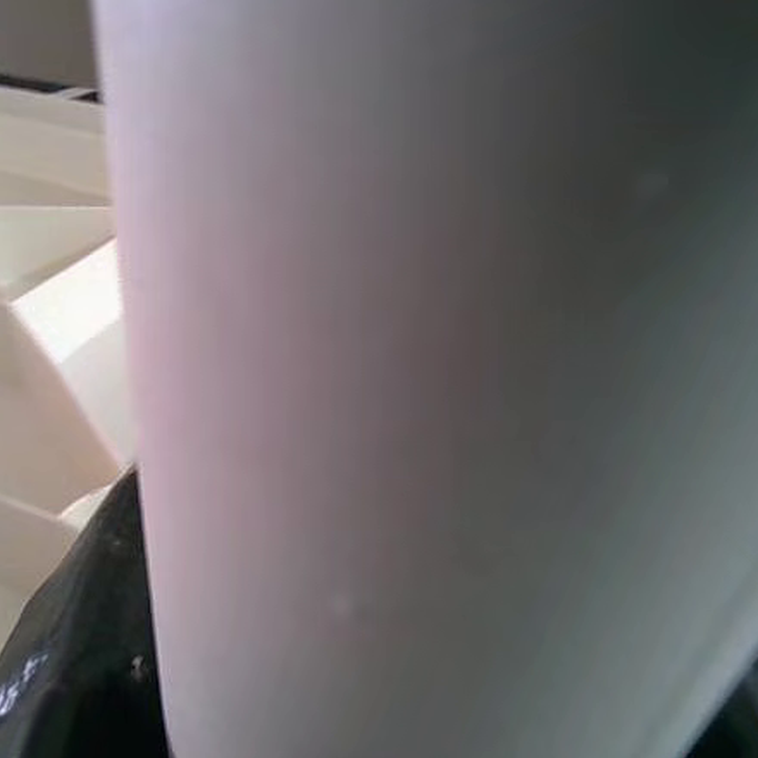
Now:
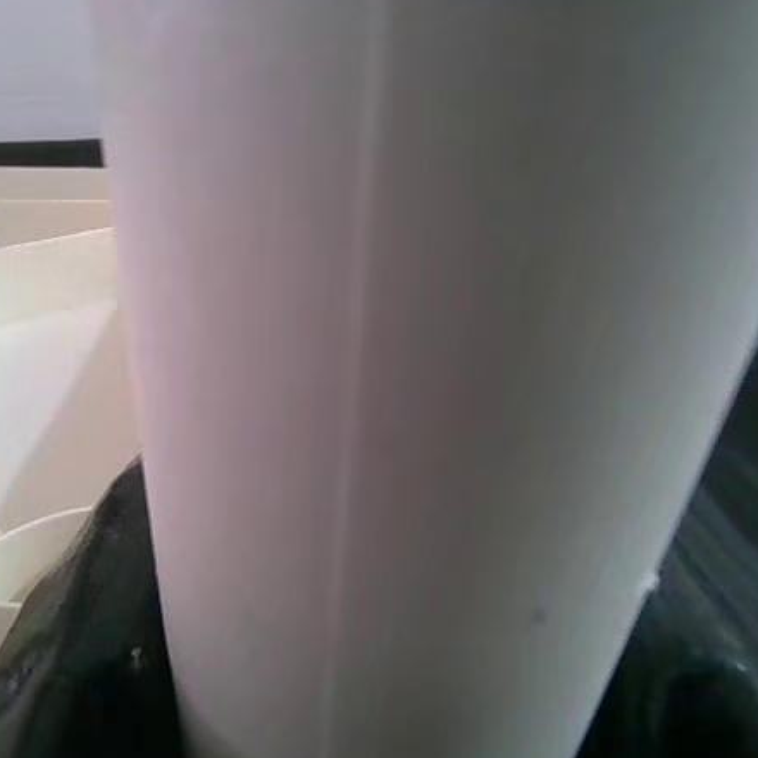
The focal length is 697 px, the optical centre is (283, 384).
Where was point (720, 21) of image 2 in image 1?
out of view
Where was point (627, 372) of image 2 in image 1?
out of view
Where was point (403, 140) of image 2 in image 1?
out of view
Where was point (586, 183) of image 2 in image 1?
out of view
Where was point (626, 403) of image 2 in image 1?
out of view
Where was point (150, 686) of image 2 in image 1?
on the gripper
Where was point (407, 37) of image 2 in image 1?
out of view
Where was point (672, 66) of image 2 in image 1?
out of view
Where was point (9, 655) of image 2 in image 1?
on the gripper
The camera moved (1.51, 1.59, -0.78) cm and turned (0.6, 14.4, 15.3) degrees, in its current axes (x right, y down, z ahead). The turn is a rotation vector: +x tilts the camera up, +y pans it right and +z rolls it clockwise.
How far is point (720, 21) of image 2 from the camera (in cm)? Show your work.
Same point in image 1: out of view, so can't triangulate
Depth ≈ 4.2 cm
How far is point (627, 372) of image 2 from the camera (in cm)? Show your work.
Same point in image 1: out of view, so can't triangulate
Depth ≈ 5.1 cm
